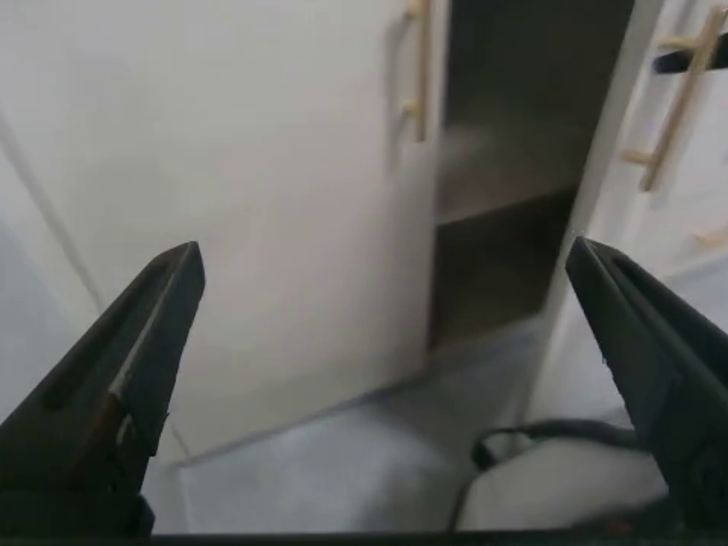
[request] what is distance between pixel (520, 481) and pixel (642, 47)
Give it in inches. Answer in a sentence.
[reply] Measured point to point, pixel (520, 481) and pixel (642, 47) are 18.6 in apart.
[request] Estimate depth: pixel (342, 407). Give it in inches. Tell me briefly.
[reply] From the lens, pixel (342, 407) is about 35.1 in away.
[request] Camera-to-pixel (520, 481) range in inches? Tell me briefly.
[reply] The z-distance from the camera to pixel (520, 481) is 22.2 in.
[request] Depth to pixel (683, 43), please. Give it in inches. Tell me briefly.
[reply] The camera depth at pixel (683, 43) is 19.2 in.
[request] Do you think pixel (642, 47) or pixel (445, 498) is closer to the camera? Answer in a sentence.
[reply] Of pixel (642, 47) and pixel (445, 498), the shallower in depth is pixel (642, 47).
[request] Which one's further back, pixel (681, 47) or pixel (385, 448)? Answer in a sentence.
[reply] Of pixel (681, 47) and pixel (385, 448), the more remote from the camera is pixel (385, 448).
